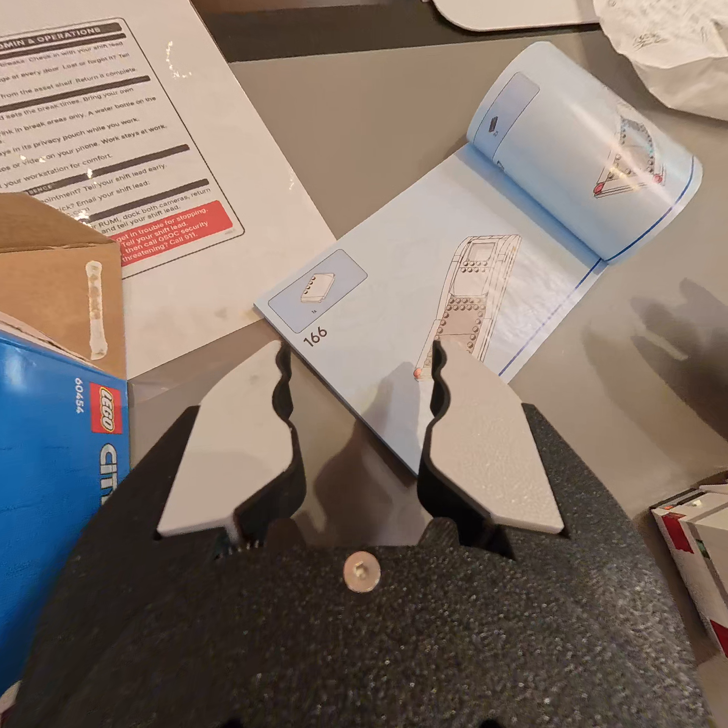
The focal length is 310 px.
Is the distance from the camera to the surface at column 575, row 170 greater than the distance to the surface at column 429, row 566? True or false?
True.

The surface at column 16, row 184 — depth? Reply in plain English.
It's 16.4 cm away.

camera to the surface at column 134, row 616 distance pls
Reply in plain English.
That's 4.8 cm.

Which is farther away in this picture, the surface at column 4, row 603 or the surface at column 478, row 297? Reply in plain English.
Looks like the surface at column 478, row 297.

